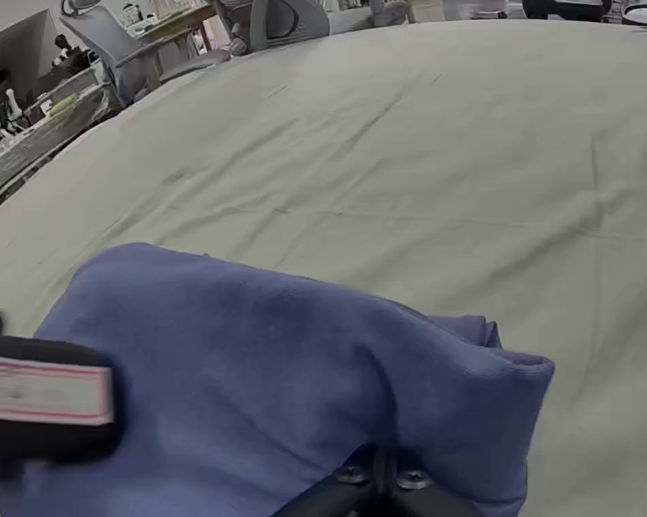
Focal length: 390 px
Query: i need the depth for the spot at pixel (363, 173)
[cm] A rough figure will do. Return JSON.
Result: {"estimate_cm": 28}
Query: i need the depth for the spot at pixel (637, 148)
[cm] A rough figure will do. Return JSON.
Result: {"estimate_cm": 22}
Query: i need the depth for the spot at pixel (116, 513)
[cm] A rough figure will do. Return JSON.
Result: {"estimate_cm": 11}
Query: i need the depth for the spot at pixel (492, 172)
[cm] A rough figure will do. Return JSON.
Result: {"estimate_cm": 24}
